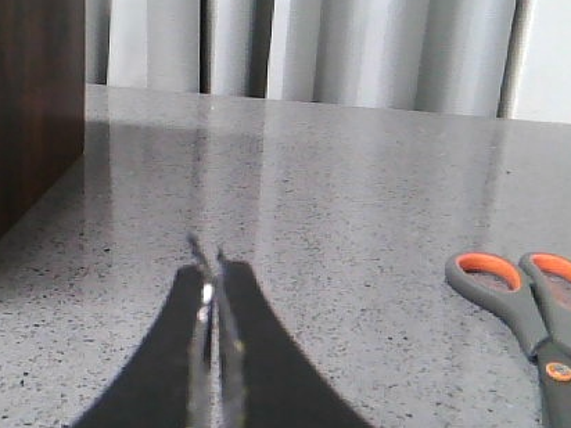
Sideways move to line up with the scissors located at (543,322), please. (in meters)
Right: 0.163 meters.
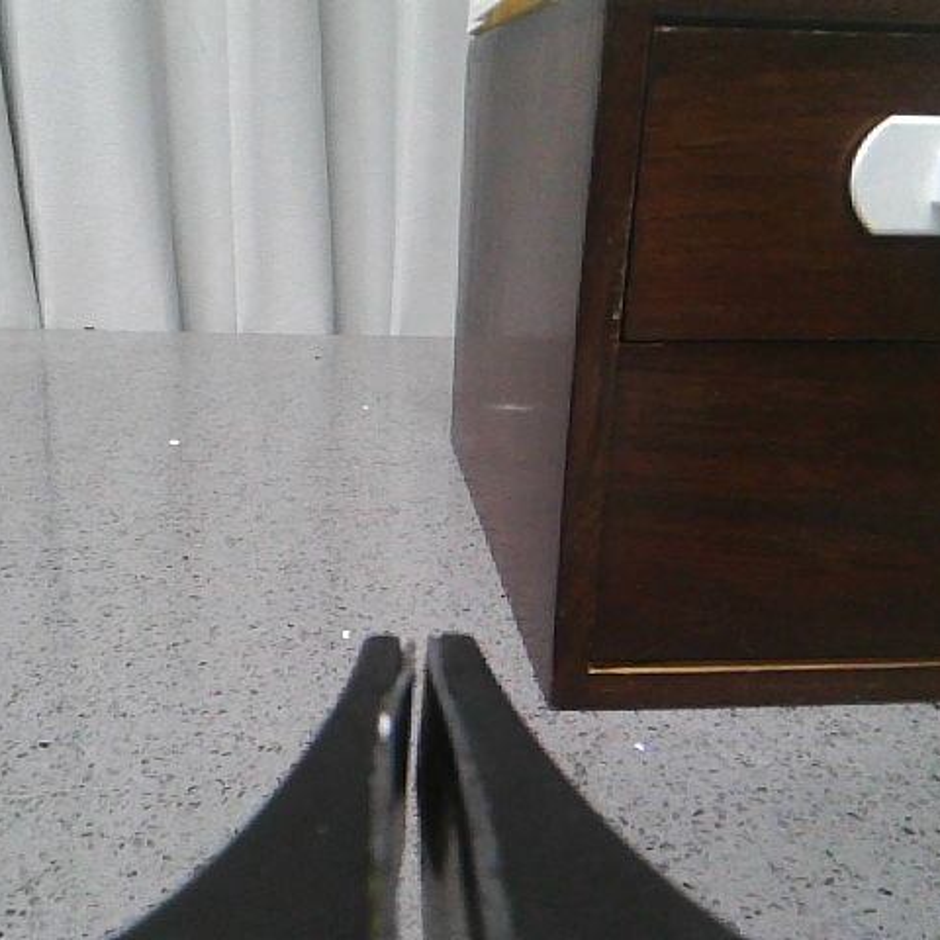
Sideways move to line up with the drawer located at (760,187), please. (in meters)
Right: 0.092 meters.
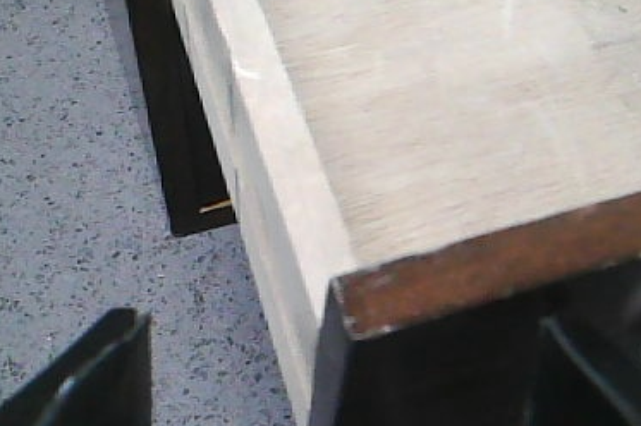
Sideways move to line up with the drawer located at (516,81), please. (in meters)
Right: 0.049 meters.
